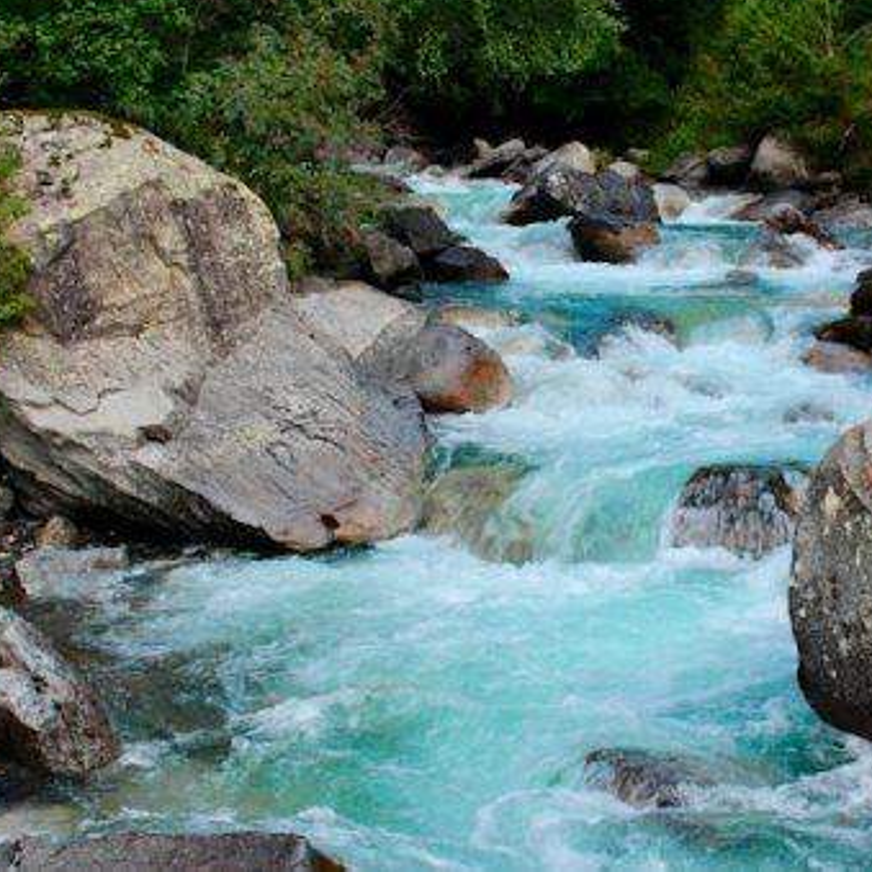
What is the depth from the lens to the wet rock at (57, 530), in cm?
1002.3
